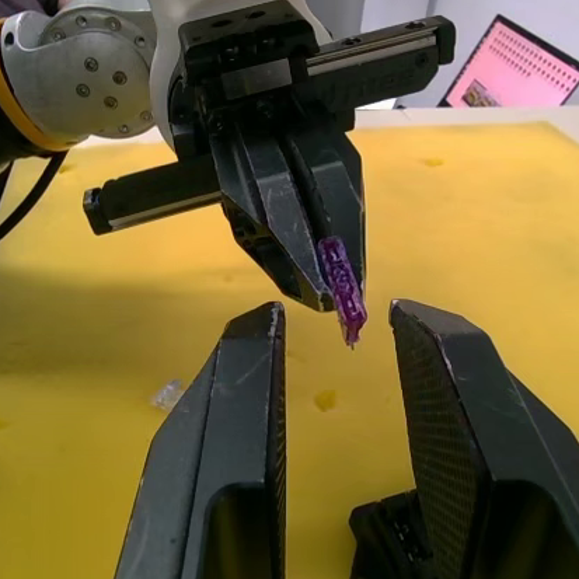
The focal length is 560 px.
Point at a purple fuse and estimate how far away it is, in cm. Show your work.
Position in the image: (332, 250)
Endpoints: (328, 239), (358, 333)
Span in pixels = √((358 - 328)² + (333 - 239)²) = 99 px
Physical span ≈ 2.0 cm
Depth = focal length · physical span / span in pixels = 560 · 2.0 / 99 = 11.3 cm
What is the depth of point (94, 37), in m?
0.22
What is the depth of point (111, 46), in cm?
21.8
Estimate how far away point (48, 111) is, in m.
0.23
